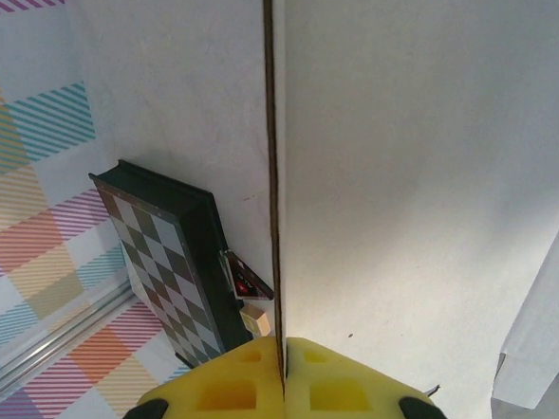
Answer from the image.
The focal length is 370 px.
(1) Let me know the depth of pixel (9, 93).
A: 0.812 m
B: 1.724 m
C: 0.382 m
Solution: C
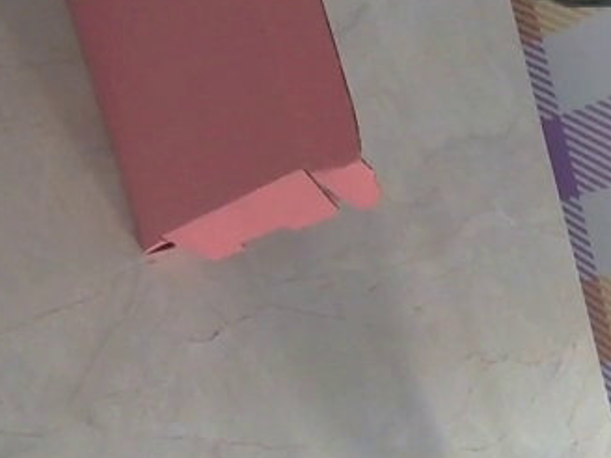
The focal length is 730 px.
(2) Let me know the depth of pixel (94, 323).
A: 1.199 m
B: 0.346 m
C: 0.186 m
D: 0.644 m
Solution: B
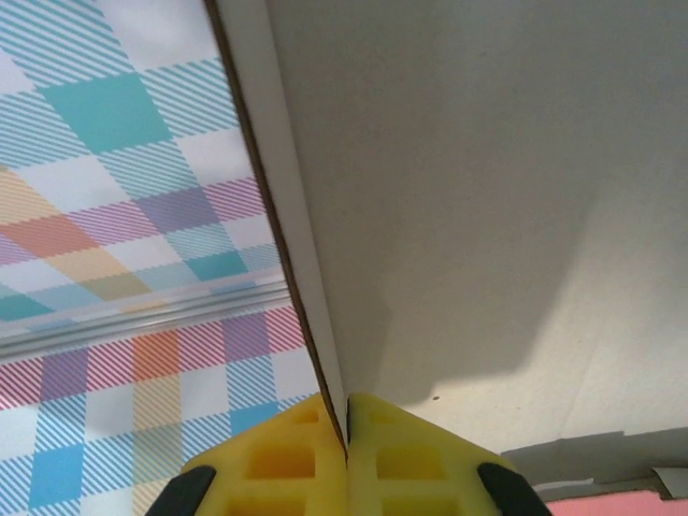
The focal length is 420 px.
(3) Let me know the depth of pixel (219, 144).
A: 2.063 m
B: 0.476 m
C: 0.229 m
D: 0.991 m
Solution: B
